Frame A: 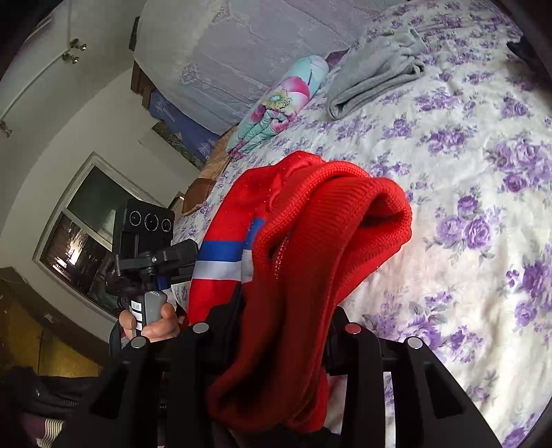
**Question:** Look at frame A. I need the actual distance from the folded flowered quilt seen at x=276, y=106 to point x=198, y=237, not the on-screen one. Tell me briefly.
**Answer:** Looks like 18.1 inches.

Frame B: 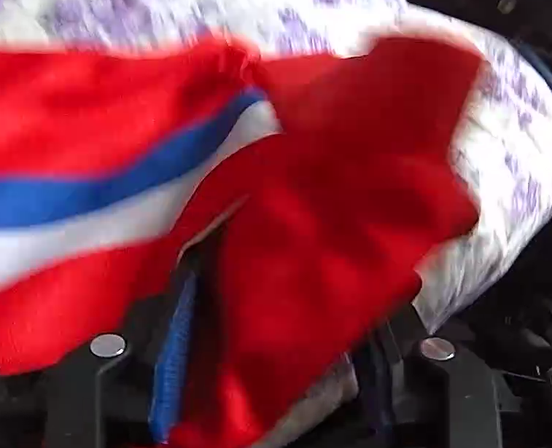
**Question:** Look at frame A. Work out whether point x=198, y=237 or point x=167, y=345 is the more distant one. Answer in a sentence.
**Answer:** Point x=198, y=237, it's more distant.

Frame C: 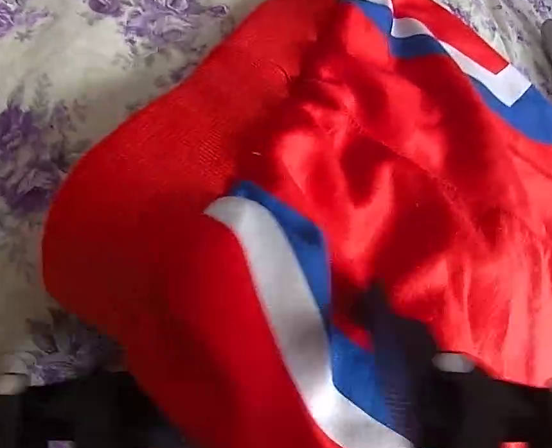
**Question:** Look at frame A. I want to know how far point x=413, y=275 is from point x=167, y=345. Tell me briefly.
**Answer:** ~5.5 inches

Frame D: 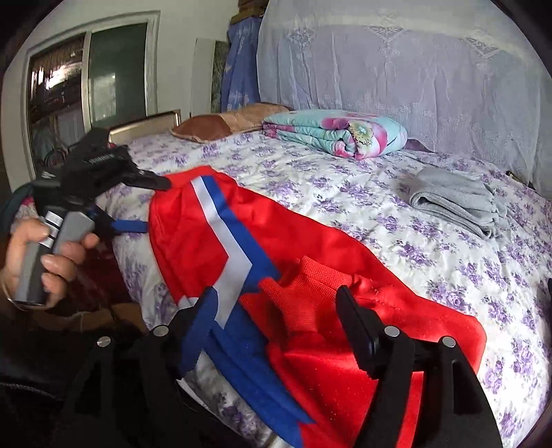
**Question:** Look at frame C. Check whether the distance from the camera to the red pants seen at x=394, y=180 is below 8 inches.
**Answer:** yep

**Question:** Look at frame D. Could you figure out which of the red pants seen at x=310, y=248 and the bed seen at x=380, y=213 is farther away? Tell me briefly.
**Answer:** the bed

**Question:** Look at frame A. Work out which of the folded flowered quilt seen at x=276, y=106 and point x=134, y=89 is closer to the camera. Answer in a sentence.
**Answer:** The folded flowered quilt seen at x=276, y=106 is closest.

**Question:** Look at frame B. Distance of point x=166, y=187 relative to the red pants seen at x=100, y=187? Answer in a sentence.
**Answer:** It comes to 1.0 inches.

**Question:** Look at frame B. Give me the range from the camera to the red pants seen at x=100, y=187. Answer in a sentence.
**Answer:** It's roughly 6.0 inches from the lens.

